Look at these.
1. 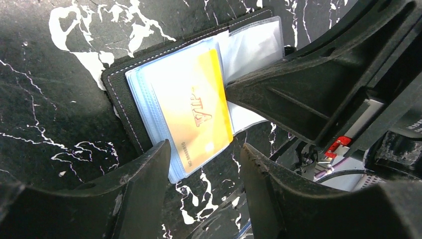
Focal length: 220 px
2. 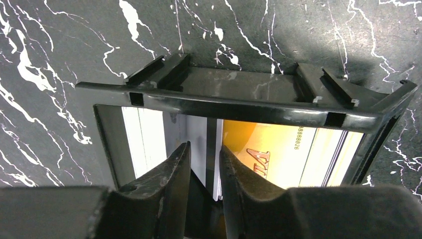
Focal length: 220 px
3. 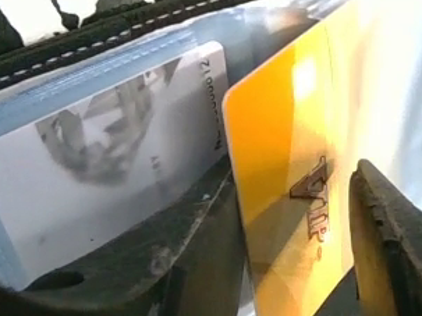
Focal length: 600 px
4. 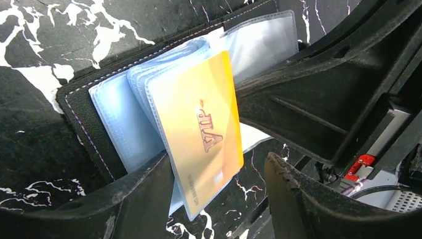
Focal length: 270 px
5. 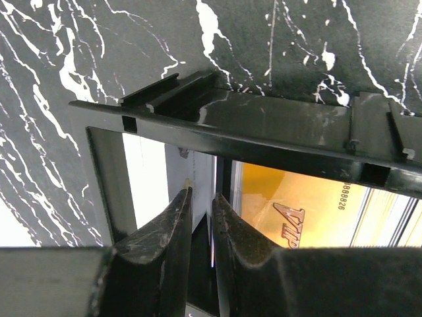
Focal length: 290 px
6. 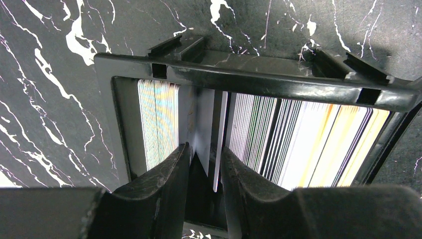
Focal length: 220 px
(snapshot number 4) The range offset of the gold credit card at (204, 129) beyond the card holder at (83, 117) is 2.2 centimeters.
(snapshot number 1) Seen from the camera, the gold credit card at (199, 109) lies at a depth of 16.2 centimeters.
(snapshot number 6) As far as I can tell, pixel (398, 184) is 18.9 centimeters from the camera.
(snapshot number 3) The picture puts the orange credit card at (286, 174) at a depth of 14.0 centimeters.
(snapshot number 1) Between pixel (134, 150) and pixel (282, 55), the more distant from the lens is pixel (282, 55).
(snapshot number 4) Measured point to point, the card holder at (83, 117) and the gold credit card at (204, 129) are 6.0 centimeters apart.
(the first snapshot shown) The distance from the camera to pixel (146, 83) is 13.2 centimeters.
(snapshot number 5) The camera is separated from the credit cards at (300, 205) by 14.3 centimeters.
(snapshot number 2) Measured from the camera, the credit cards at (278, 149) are 14.0 centimeters away.
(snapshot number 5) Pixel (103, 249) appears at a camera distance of 3.4 centimeters.
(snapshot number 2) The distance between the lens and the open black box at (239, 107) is 9.4 centimeters.
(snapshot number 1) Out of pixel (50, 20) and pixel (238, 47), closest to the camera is pixel (50, 20).
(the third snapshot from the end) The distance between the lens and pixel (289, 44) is 19.1 centimeters.
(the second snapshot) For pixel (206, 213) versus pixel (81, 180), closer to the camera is pixel (206, 213).
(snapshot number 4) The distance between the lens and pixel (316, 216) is 6.7 centimeters.
